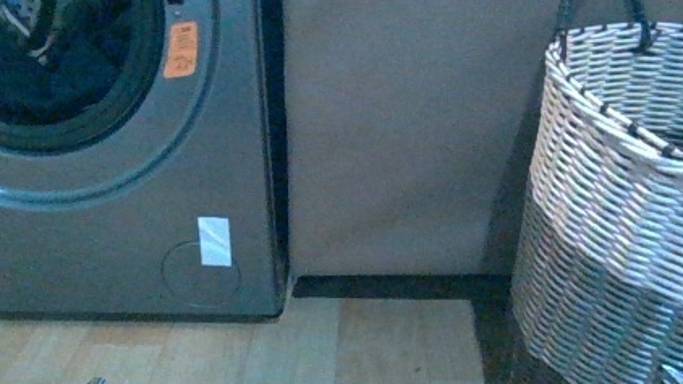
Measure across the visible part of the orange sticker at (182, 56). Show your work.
Real size: about 6.0 cm
Edge pixels: (179, 77), (187, 24)
Size in pixels = sqrt((187 - 179)^2 + (77 - 24)^2) = 54 px
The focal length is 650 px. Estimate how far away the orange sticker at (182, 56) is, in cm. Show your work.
Depth = focal length * real size / size in pixels = 650 * 6.0 / 54 = 72.2 cm
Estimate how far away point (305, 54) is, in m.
0.754
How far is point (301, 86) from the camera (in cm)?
77.5
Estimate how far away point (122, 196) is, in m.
0.833
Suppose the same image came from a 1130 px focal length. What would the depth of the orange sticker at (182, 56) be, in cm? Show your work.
Depth = focal length * real size / size in pixels = 1130 * 6.0 / 54 = 125.6 cm
